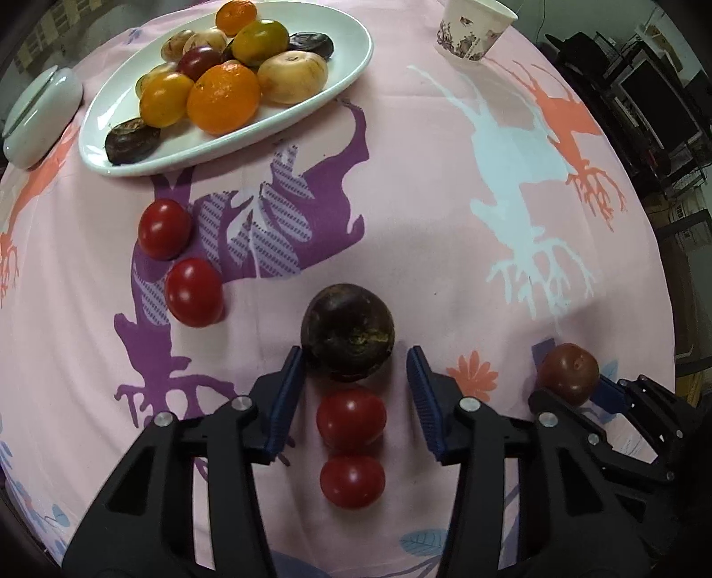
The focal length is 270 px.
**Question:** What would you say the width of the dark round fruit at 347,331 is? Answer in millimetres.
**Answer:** Around 41 millimeters across.

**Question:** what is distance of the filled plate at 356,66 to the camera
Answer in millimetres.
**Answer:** Around 141 millimeters.

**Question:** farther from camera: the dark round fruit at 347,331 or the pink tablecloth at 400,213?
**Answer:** Farther: the pink tablecloth

